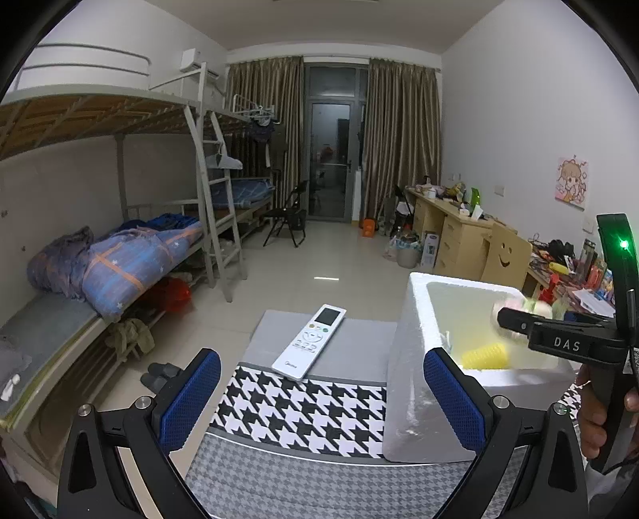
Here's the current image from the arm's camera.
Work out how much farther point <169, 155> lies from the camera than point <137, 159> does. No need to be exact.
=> 0.5 m
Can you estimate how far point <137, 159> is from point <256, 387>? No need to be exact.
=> 2.6 m
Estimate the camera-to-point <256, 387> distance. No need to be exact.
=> 0.3 m
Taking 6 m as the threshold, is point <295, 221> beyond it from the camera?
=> no
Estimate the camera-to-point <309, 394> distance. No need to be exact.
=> 0.3 m
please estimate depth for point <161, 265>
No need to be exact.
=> 1.0 m
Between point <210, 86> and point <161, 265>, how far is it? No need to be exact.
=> 3.2 m
